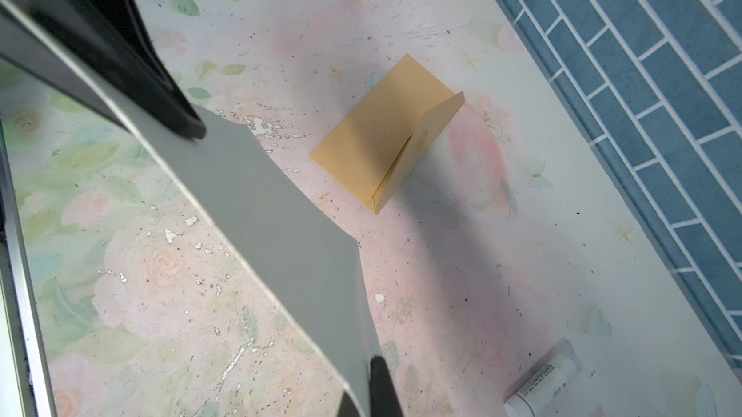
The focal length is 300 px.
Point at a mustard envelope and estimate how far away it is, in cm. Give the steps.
Location: (374, 140)
Opposite edges: (360, 102), (421, 156)
Apparent size = √((421 - 360)² + (156 - 102)²) = 81 px
True size ≈ 11.2 cm
Depth = focal length × true size / apparent size = 300 × 11.2 / 81 = 41.5 cm
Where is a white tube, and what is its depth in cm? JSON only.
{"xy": [540, 389], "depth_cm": 32.6}
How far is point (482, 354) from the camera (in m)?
0.35
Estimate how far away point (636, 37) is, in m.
0.41
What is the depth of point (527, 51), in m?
0.51
